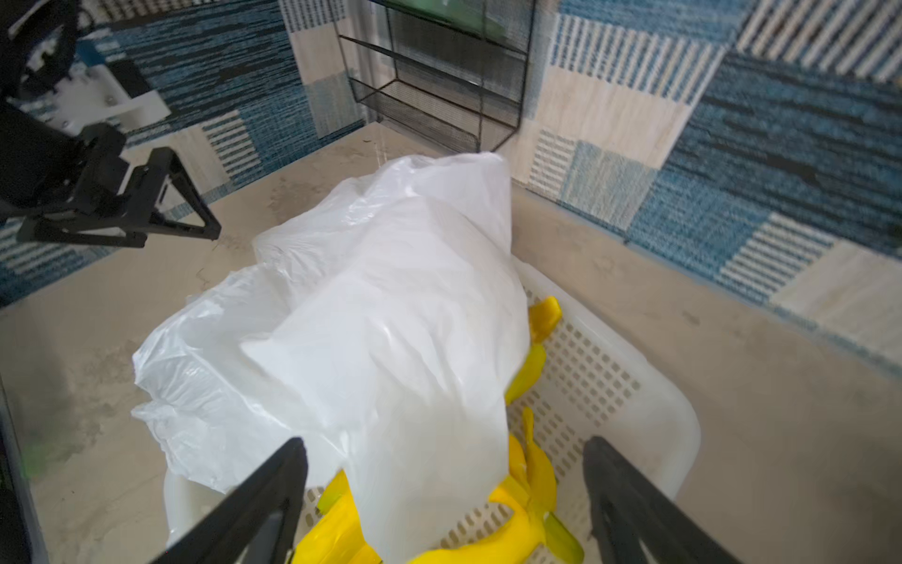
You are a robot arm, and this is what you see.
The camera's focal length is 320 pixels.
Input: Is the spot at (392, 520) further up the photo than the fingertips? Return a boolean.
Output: false
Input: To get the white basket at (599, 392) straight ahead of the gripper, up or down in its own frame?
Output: down
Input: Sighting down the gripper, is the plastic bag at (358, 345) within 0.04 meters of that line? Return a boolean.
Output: false
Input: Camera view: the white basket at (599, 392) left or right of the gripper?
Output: right
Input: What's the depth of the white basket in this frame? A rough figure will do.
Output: 0.35 meters
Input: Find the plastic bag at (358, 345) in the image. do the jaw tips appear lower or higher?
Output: lower
